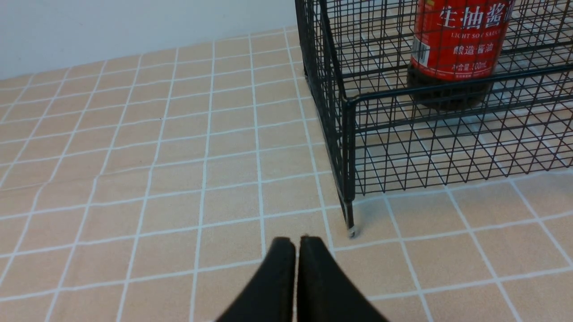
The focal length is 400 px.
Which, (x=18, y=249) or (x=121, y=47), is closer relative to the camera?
(x=18, y=249)

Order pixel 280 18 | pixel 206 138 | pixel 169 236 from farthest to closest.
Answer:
pixel 280 18
pixel 206 138
pixel 169 236

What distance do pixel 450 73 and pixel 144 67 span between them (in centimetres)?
38.9

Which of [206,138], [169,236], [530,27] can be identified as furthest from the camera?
[530,27]

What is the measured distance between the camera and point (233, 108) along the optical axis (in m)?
0.44

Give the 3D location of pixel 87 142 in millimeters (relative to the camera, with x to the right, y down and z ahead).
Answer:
(-207, -24, 418)

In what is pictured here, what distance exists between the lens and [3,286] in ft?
0.95

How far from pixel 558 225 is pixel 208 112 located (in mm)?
330

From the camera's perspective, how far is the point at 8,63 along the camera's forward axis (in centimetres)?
55.0

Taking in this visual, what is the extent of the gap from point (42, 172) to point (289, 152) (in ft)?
0.78

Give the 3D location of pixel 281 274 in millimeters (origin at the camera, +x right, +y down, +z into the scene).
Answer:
(-2, 24, 91)

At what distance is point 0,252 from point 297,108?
289 millimetres

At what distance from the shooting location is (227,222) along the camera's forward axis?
0.32m

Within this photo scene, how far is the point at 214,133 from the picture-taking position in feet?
1.34

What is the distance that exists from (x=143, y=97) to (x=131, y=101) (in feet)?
0.05

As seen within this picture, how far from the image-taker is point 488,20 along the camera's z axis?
28.7 cm

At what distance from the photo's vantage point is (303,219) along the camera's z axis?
0.31 meters

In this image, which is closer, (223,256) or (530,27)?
(223,256)

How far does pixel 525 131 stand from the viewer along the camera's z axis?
357 mm

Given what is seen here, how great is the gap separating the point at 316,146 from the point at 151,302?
193 mm

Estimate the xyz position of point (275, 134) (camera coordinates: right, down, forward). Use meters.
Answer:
(-0.013, -0.031, 0.397)

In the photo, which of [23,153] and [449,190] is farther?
[23,153]

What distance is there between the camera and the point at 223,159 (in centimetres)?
37.5
